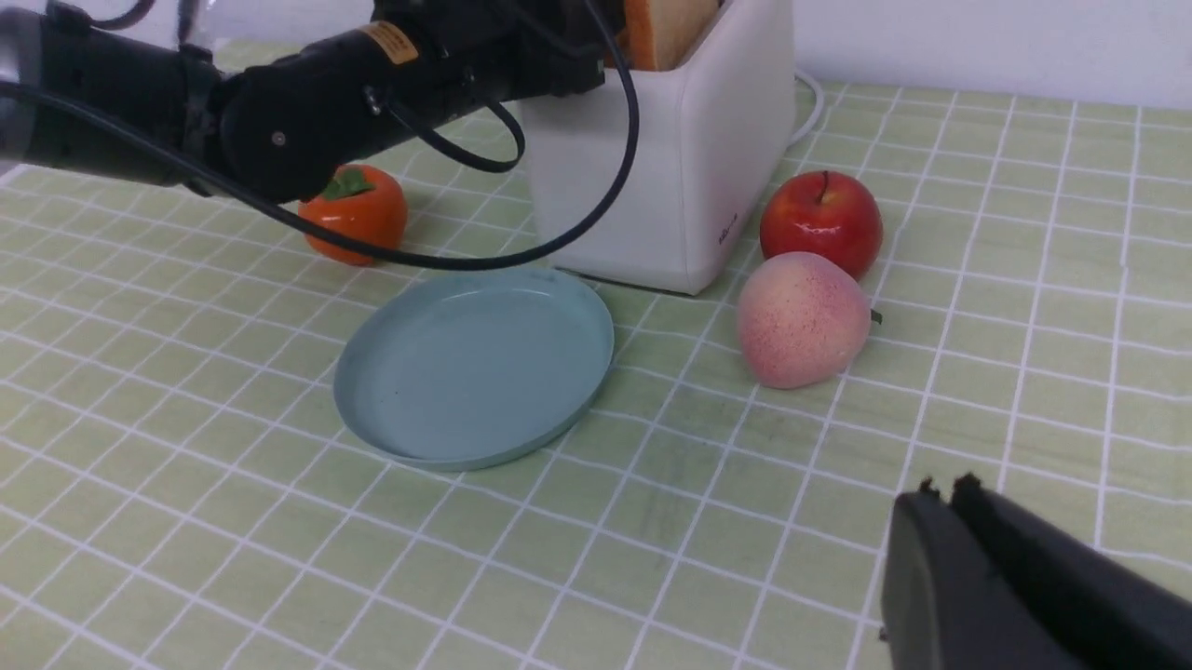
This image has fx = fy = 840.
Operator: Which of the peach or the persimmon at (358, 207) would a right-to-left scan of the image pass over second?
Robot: The persimmon
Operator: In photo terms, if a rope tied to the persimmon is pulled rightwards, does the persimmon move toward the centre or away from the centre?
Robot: Toward the centre
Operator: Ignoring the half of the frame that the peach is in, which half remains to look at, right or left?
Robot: Left
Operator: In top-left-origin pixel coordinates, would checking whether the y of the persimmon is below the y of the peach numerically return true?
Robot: Yes
